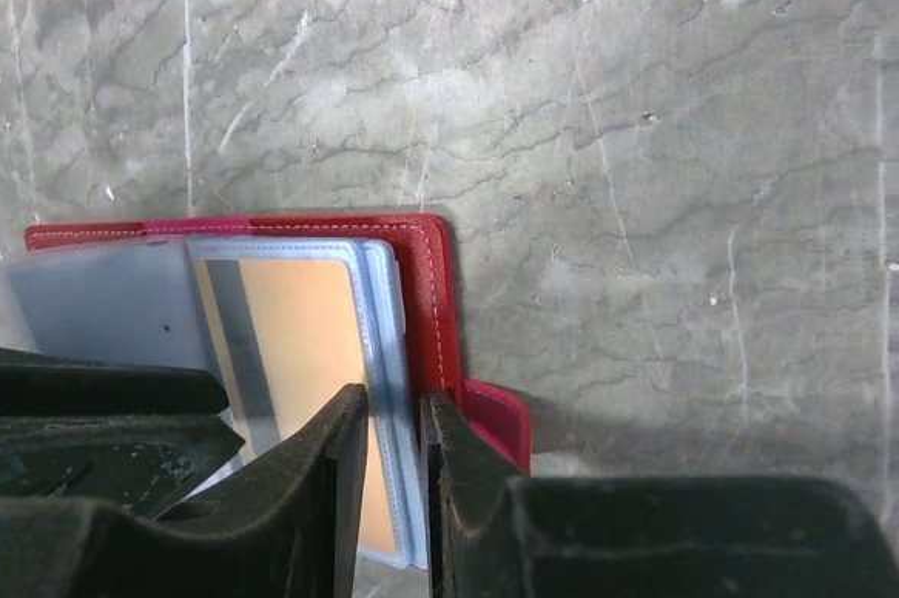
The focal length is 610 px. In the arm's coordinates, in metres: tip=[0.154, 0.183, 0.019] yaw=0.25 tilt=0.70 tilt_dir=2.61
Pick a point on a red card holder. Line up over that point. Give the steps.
Red card holder: pixel (500, 418)
Spot straight below the gripper: (404, 393)
Offset right in the picture: about 0.023 m
Offset up in the picture: about -0.003 m
Picture right, in the arm's axes = (cos(yaw), sin(yaw)) = (cos(0.25), sin(0.25)) = (0.969, 0.247)
Picture up, in the arm's axes = (-sin(yaw), cos(yaw)) = (-0.247, 0.969)
Move = offset right * picture right + offset up * picture up = 0.023 * (0.969, 0.247) + (-0.003) * (-0.247, 0.969) = (0.023, 0.003) m
New position = tip + move = (0.154, 0.183) + (0.023, 0.003) = (0.177, 0.186) m
Distance to move = sqrt(0.023^2 + 0.003^2) = 0.023 m
Lined up before the move (within 0.02 m)? 0.023 >= 0.02, so no
